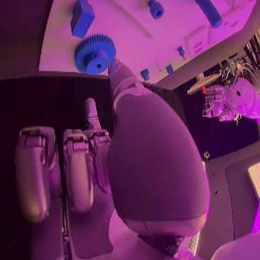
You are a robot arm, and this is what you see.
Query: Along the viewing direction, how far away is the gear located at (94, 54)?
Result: Roughly 11.1 cm from the viewpoint.
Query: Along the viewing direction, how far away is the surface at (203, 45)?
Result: Roughly 20.5 cm from the viewpoint.
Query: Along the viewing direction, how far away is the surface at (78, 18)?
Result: Roughly 5.4 cm from the viewpoint.
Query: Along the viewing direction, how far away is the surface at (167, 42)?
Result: Roughly 16.9 cm from the viewpoint.
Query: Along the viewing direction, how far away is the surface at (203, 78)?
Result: Roughly 133.5 cm from the viewpoint.
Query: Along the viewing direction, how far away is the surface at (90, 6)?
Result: Roughly 5.7 cm from the viewpoint.
